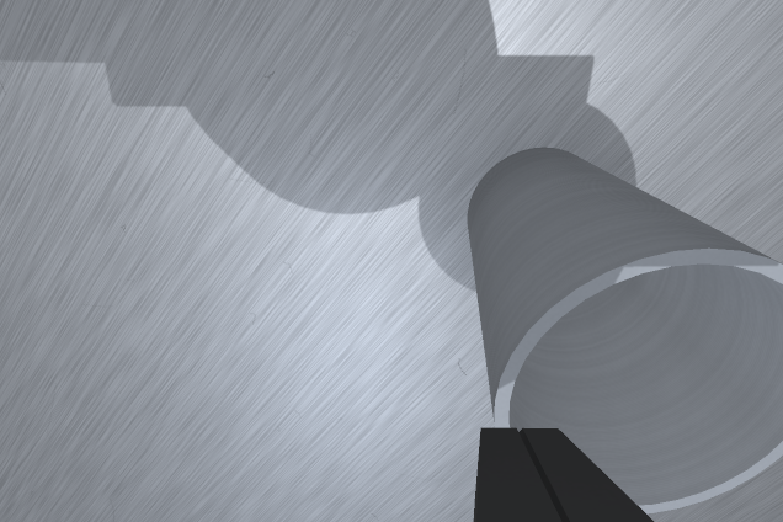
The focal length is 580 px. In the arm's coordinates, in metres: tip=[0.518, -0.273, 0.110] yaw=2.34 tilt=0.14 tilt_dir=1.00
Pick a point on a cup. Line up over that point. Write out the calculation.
Cup: at (645, 345)
Going straight down, the gripper lands at: (430, 183)
Gap right in the image ≈ 0.056 m
Gap up in the image ≈ -0.028 m
Image right, in the arm's axes = (cos(yaw), sin(yaw)) = (cos(2.34), sin(2.34)) = (-0.696, 0.718)
Image up, in the arm's axes = (-sin(yaw), cos(yaw)) = (-0.718, -0.696)
Move = gap right × image right + gap up × image up = 0.056 × (-0.696, 0.718) + (-0.028) × (-0.718, -0.696) = (-0.019, 0.060) m
New position = tip + move = (0.518, -0.273) + (-0.019, 0.060) = (0.499, -0.213) m
Length of the move = √((-0.019)² + 0.060²) = 0.063 m
Already lined up (within 0.02 m)? 0.063 ≥ 0.02, so no
